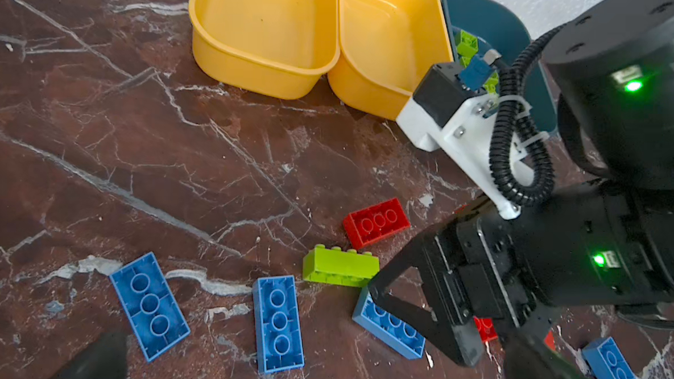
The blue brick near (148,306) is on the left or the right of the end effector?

I'm going with left.

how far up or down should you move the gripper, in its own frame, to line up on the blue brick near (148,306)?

You'd move 14.7 centimeters down.

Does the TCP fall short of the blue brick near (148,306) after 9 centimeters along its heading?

Yes

